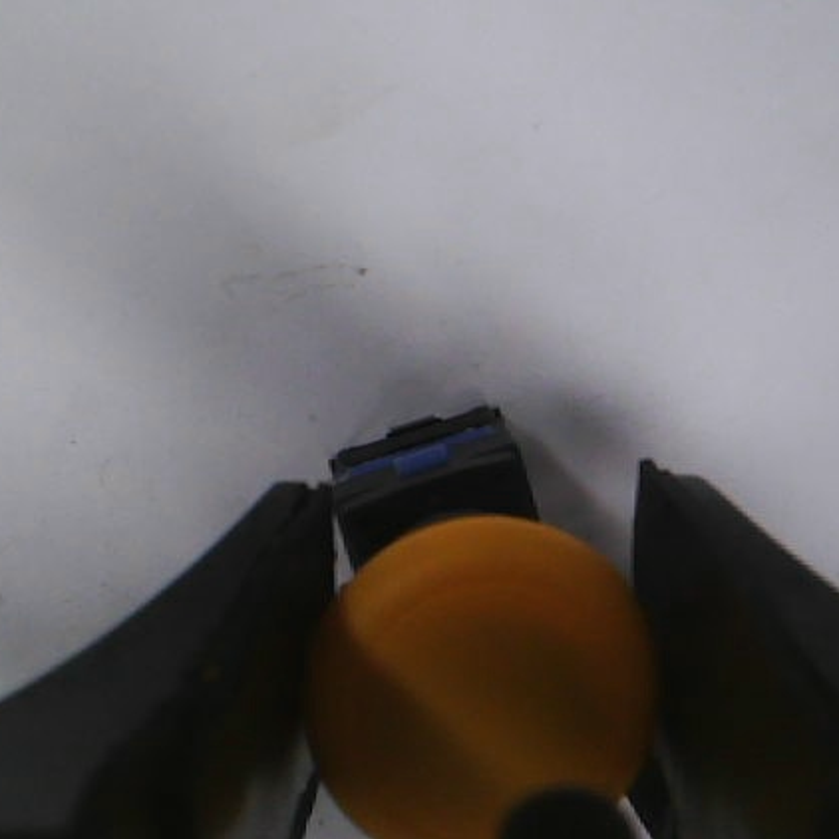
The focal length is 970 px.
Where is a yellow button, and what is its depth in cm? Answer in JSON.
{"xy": [480, 684], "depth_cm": 10.2}
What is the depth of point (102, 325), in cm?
16.7
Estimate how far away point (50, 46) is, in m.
0.163
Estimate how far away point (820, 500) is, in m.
0.189
